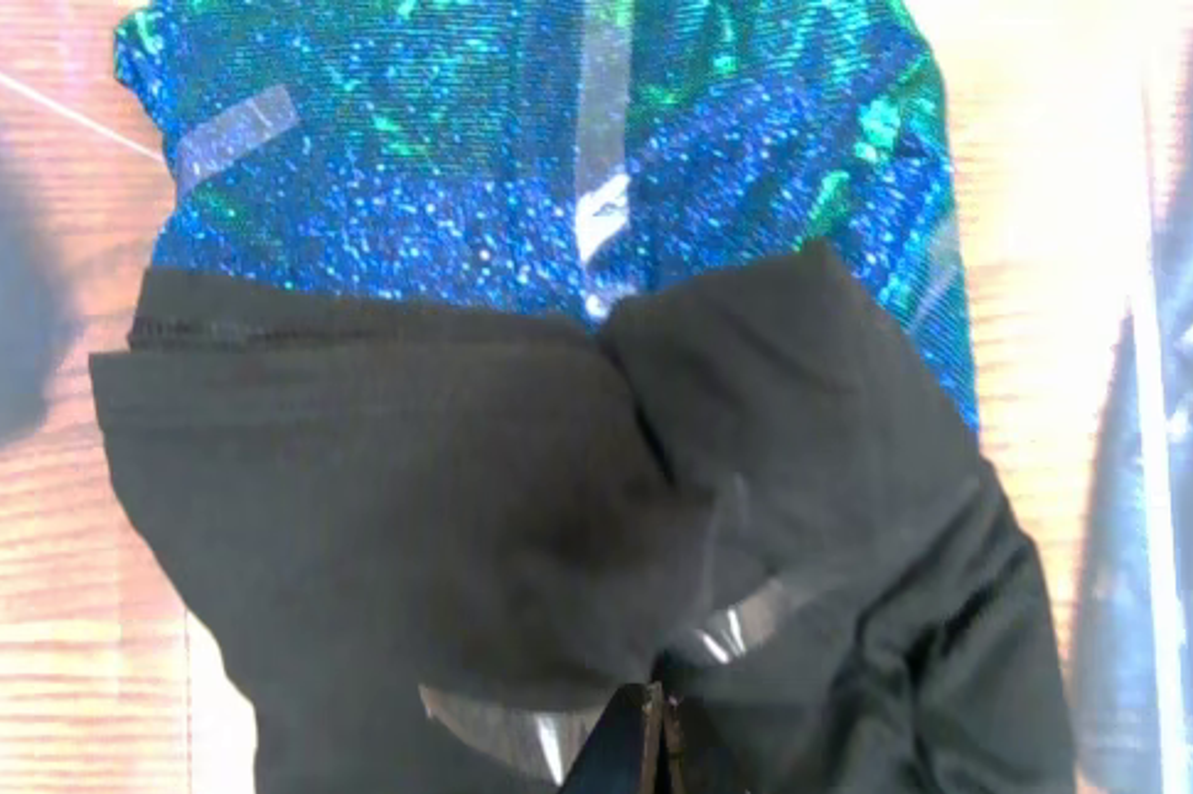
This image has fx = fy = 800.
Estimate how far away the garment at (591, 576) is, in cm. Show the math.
True size: about 20.9 cm
Edges: (180, 593), (1035, 559)
Size in pixels = sqrt((1035 - 180)^2 + (593 - 559)^2) = 856 px
Depth = focal length * true size / size in pixels = 800 * 20.9 / 856 = 19.5 cm
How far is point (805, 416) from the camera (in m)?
0.177
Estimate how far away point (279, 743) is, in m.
0.193
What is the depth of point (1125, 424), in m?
0.255
